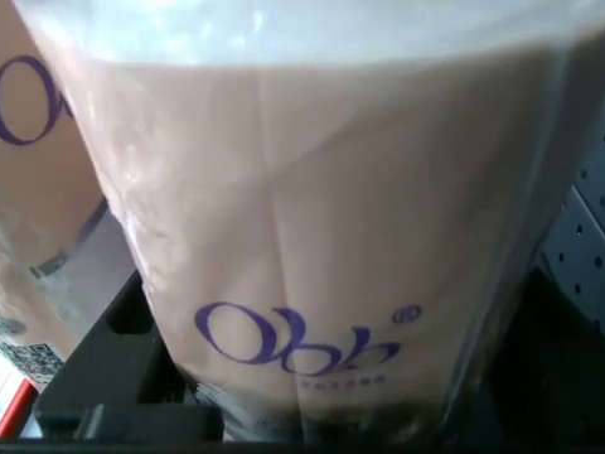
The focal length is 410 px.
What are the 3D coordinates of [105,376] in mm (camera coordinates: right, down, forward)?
(-35, 27, 73)

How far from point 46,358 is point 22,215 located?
0.063 metres

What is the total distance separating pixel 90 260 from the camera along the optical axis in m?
0.136

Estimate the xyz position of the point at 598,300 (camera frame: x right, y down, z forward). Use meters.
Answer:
(0.159, 0.040, 0.227)

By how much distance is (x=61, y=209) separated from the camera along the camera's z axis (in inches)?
4.79

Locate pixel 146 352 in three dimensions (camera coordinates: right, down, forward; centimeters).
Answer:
(-2.9, 2.4, 7.7)

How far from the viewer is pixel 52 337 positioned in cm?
14.1

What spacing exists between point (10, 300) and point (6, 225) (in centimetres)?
2.9

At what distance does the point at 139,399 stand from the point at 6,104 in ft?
0.257

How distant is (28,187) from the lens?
0.112 meters

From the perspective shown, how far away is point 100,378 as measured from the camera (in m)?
0.073

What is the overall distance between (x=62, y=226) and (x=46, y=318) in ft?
0.115

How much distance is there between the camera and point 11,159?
10.5 centimetres

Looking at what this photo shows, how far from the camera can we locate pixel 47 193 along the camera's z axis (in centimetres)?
11.6

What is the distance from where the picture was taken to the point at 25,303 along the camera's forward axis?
0.130 meters

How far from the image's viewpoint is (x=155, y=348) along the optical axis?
0.079 m
